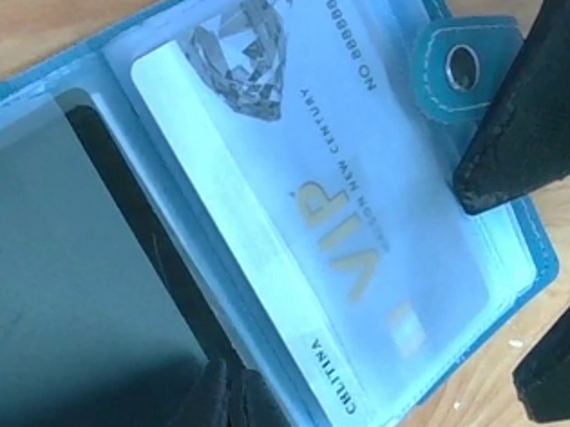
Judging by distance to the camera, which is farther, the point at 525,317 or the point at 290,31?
the point at 525,317

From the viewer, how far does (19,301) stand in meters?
0.132

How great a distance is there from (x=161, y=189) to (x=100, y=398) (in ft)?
0.132

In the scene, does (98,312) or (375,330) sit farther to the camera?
(375,330)

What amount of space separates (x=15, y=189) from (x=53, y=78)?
0.022 meters

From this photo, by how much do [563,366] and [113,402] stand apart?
0.078m

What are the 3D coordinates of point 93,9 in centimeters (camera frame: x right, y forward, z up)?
(-3.7, 15.1, 3.8)

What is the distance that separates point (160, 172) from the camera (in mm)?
146

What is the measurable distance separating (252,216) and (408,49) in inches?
2.17

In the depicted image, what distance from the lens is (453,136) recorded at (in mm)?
181

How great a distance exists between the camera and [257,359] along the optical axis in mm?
152

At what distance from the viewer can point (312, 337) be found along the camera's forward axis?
155 millimetres

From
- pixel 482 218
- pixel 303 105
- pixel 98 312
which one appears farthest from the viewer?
pixel 482 218

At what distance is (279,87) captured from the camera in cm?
15.6

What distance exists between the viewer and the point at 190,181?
0.145 meters

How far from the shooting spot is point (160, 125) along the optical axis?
0.143 metres

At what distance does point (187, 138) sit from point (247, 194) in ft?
0.052

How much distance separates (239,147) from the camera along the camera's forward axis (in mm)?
151

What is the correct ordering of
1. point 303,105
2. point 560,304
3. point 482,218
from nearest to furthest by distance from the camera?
point 303,105, point 482,218, point 560,304

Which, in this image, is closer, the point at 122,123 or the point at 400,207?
the point at 122,123

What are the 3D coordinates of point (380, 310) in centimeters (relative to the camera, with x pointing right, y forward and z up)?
(2.0, 16.5, -2.1)

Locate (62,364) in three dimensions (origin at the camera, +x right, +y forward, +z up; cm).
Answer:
(-3.9, 13.4, -2.7)
